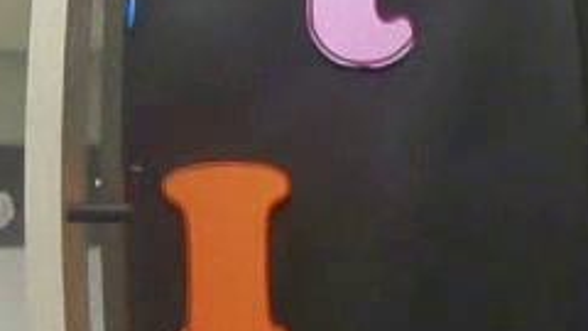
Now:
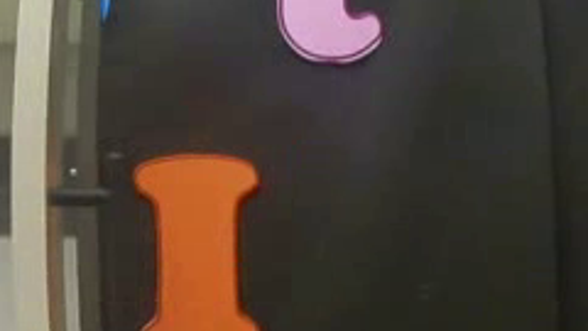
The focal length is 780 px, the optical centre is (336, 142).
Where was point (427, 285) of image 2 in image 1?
[462, 294]
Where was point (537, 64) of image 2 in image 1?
[572, 67]
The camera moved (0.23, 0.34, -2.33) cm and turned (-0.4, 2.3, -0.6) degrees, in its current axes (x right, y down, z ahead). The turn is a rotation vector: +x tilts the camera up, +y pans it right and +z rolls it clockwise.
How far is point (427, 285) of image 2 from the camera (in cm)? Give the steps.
Match in image 1: (462, 294)
Lens distortion: too large to triangulate
Depth by eye ≈ 114.3 cm
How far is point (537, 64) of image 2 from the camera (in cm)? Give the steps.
Match in image 1: (572, 67)
Lens distortion: too large to triangulate
Depth by eye ≈ 122.4 cm
